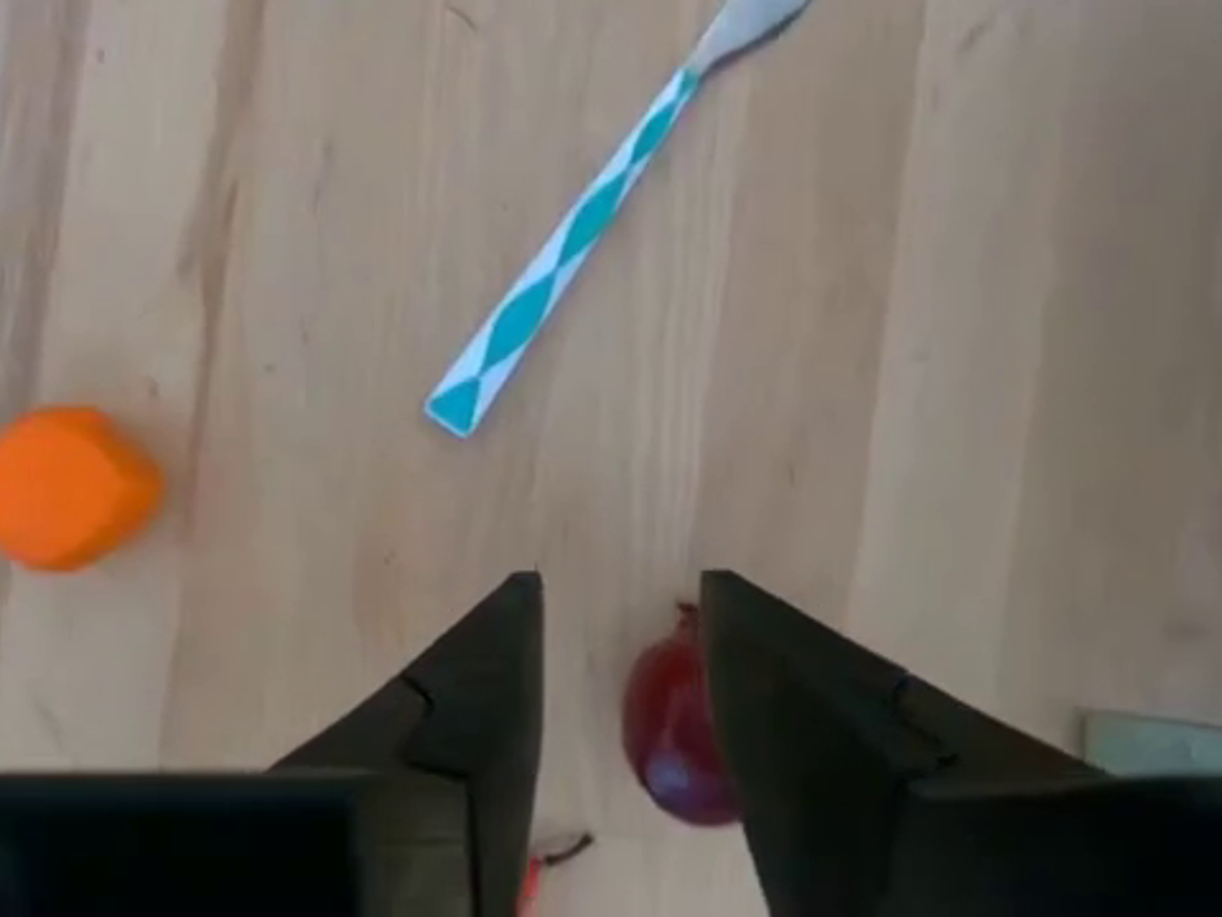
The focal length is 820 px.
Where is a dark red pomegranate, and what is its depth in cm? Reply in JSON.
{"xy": [673, 755], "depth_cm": 19.3}
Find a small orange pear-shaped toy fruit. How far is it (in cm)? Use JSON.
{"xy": [62, 475], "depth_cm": 19.7}
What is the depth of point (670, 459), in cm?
23.4
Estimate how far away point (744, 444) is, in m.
0.235
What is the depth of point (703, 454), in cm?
23.4
